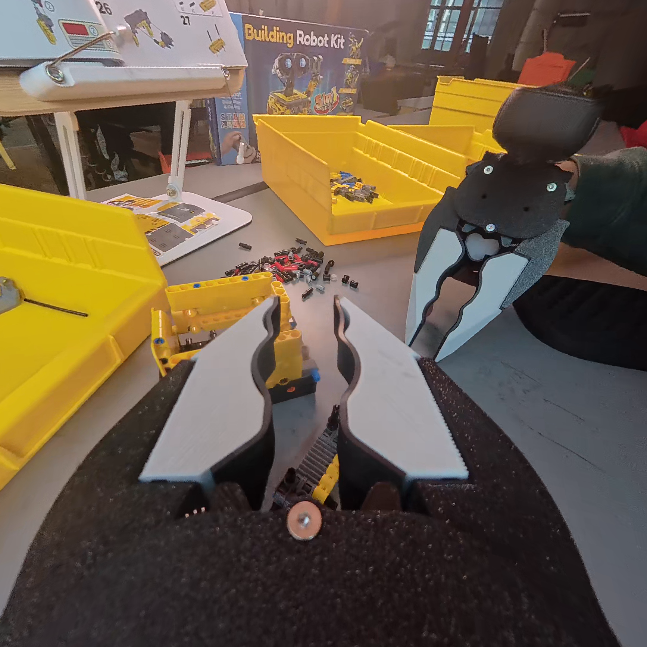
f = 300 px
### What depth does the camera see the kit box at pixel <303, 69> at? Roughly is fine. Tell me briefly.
583 mm, roughly.

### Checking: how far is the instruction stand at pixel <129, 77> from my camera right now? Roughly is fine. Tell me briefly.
Estimated at 251 mm.

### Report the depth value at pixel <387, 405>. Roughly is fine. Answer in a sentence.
It's about 79 mm away.

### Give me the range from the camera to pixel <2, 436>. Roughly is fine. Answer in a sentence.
It's 137 mm away.

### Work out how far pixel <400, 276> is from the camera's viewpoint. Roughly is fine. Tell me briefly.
Somewhere near 369 mm.

